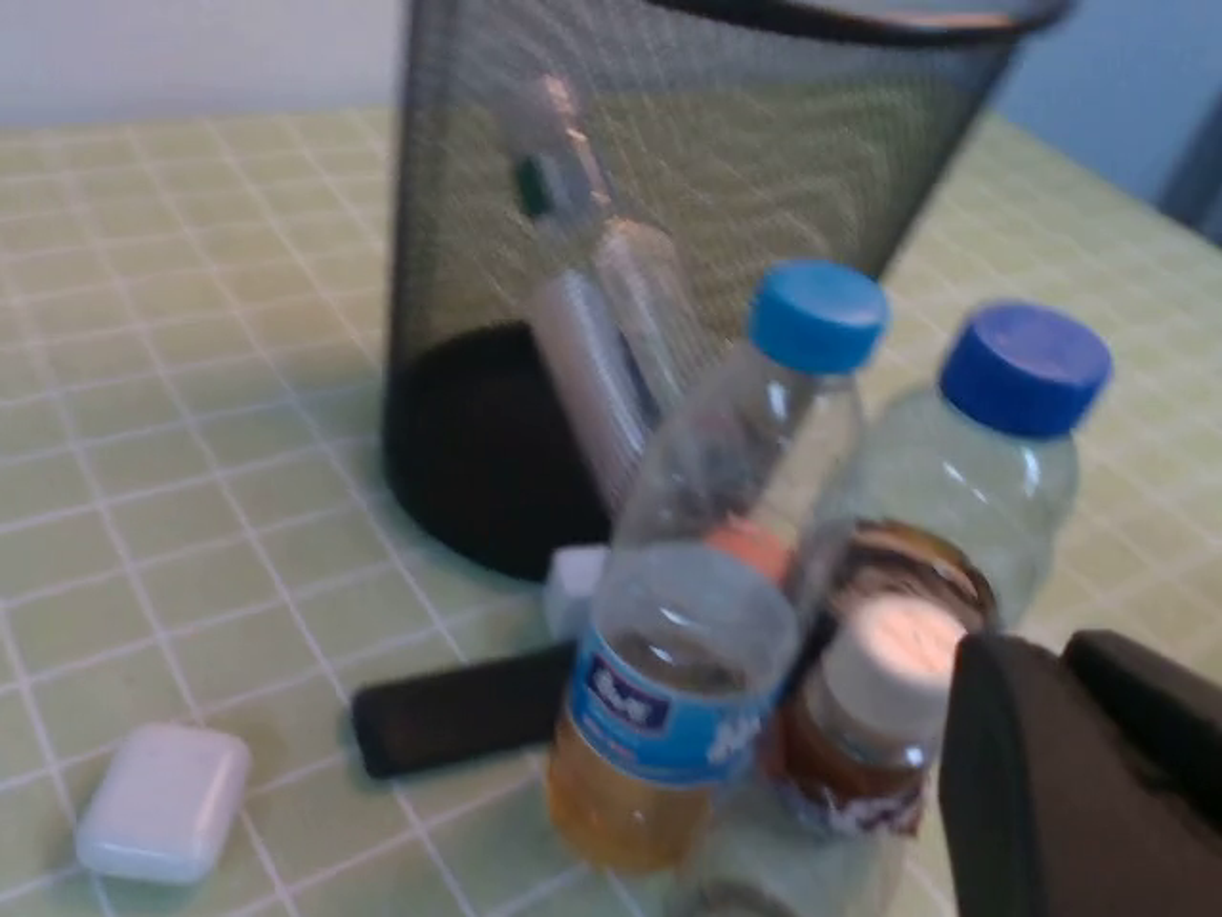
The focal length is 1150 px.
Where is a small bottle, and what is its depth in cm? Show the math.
Position in the image: (854, 740)
Edges: (829, 831), (892, 595)
Size in the image = √((892 − 829)² + (831 − 595)²) = 244 px
True size ≈ 6.6 cm
Depth = focal length × true size ÷ size in the image = 1150 × 6.6 ÷ 244 = 31.1 cm
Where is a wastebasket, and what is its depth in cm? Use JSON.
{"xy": [774, 128], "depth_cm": 38.5}
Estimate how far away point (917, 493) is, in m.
0.307
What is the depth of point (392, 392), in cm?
48.7
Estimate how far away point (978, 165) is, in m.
0.783
